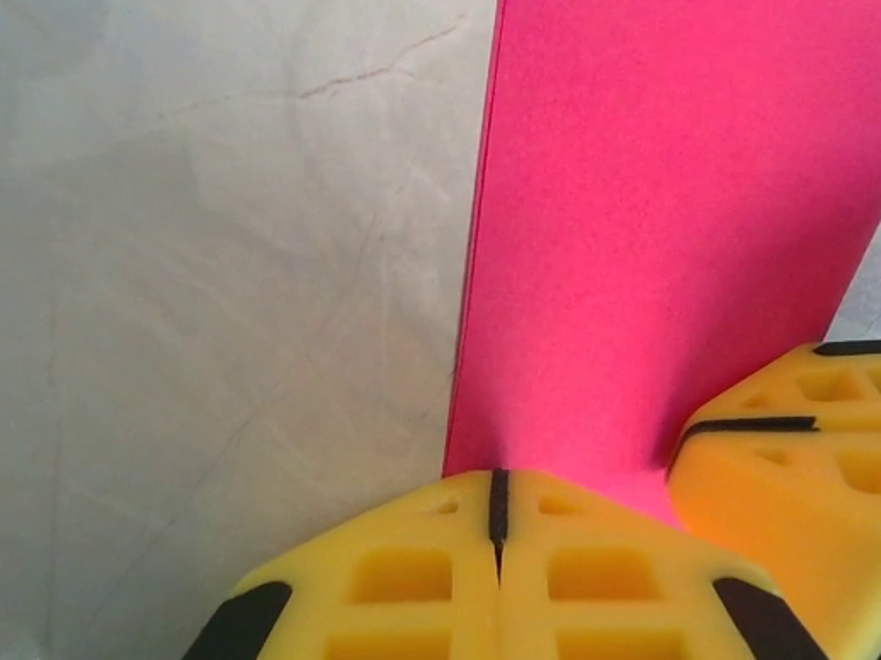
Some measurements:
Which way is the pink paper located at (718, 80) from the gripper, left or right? I'm going with right.
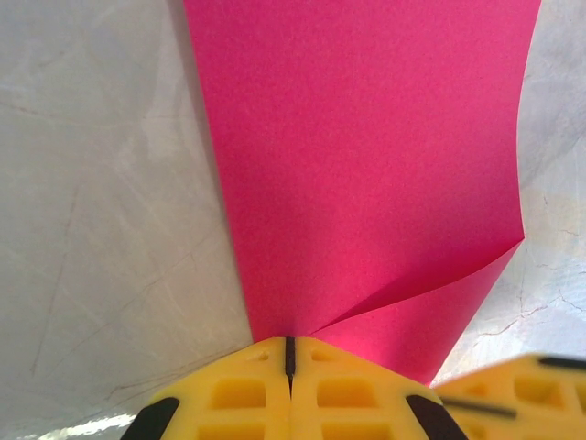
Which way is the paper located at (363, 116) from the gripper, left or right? I'm going with right.
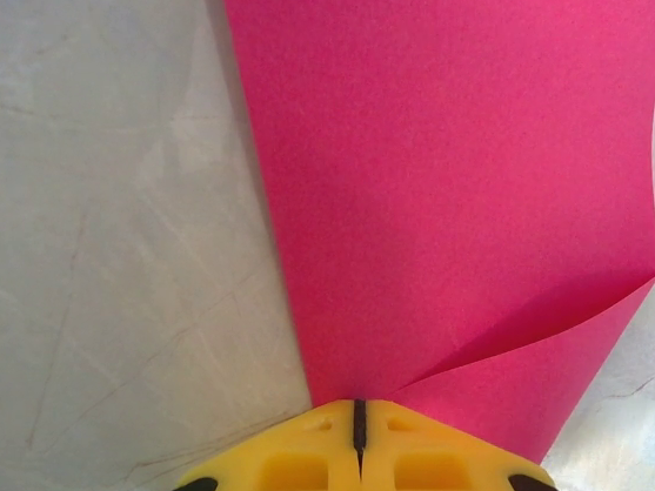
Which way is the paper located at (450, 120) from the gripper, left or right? I'm going with right.
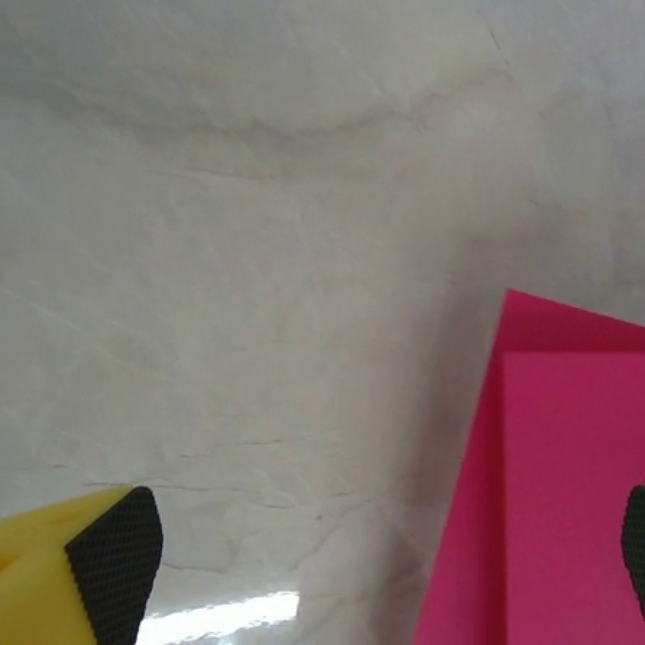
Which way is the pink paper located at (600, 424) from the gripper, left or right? I'm going with right.
